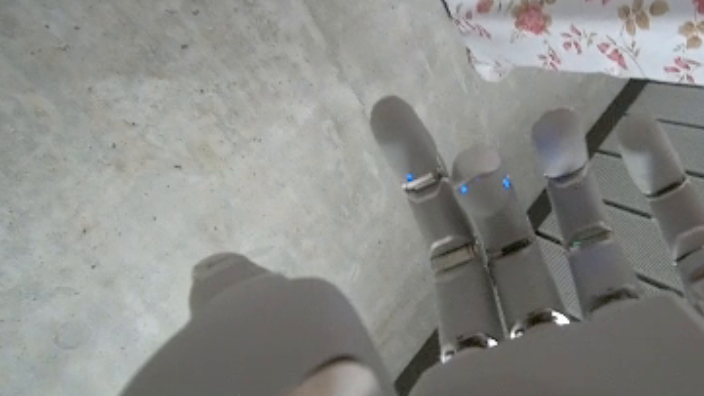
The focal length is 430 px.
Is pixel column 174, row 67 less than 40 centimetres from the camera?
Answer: no
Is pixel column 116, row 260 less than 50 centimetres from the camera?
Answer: no
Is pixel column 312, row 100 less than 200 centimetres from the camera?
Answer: yes
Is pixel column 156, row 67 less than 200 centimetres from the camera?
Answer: yes
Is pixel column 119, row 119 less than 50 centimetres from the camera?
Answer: no
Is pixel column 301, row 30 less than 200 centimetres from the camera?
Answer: yes
